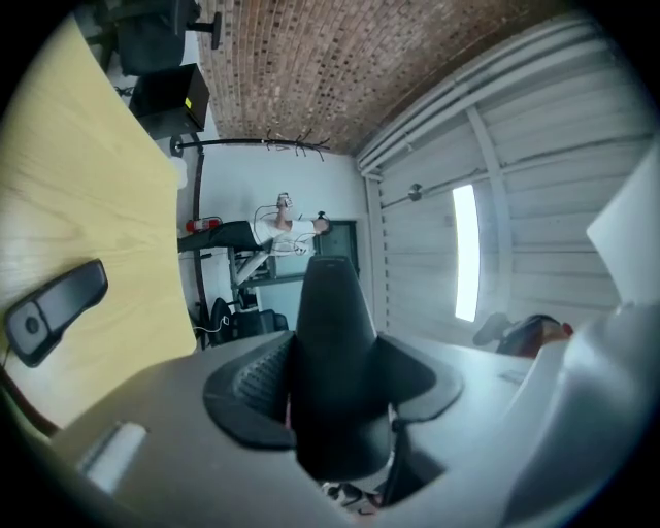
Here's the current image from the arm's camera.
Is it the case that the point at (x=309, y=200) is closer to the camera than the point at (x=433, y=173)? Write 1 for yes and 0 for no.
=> 0
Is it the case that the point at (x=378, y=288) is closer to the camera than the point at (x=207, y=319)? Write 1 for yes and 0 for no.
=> 0
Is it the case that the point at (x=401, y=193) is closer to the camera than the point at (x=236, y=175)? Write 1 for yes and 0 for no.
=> 0
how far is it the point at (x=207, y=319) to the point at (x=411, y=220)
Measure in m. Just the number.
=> 3.15
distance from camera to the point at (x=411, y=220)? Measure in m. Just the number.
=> 2.03
